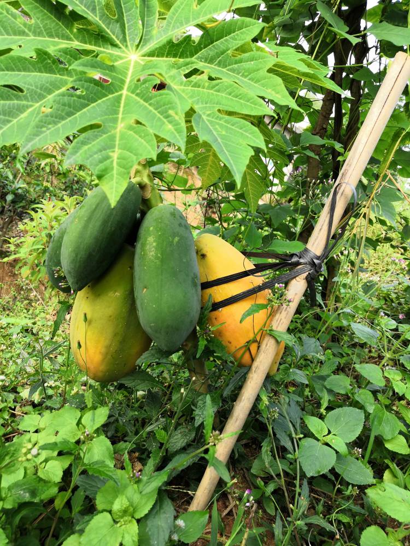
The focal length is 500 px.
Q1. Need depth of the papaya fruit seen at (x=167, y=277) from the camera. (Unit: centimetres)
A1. 74.6 centimetres

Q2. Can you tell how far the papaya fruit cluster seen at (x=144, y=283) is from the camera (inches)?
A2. 29.6 inches

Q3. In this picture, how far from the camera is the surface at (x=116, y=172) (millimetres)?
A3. 595 millimetres

